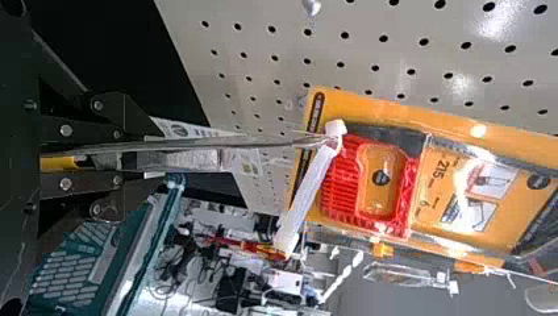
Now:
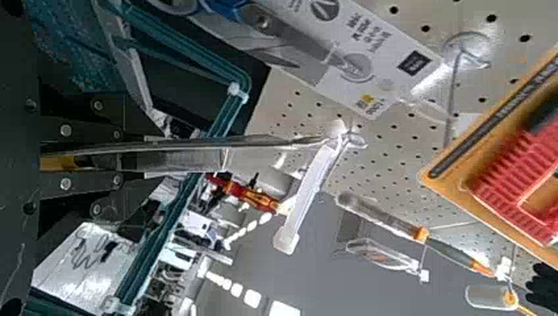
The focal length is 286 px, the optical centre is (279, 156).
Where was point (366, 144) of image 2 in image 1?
hidden
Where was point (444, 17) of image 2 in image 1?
[282, 93]
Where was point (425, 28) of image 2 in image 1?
[280, 101]
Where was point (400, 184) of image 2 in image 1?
hidden
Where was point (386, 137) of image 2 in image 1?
hidden
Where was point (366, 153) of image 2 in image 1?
hidden
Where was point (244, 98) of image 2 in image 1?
[181, 188]
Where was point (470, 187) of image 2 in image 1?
[320, 211]
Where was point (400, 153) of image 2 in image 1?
hidden
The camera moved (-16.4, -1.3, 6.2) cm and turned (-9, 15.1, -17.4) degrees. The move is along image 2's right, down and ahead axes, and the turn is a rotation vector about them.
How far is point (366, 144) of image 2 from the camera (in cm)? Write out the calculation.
Match in image 1: hidden, so can't triangulate
Depth ~ 39.0 cm
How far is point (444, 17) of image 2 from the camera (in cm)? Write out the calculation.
Match in image 1: (282, 93)
Lens distortion: small
With the camera's turn undone = (282, 93) rotated by (9, -15.1, 17.4) degrees = (232, 34)
Disparity in x = 232 - 444 = -212 px
Pixels from centre = 232 - 279 = -47 px
Depth = (focal length * move right - pixels from centre * move ahead) / disparity = (286 * (-16.4) - (-47) * 6.2) / (-212) = (-4690.4 - (-291.4)) / (-212) = -4399 / (-212) = 20.8 cm
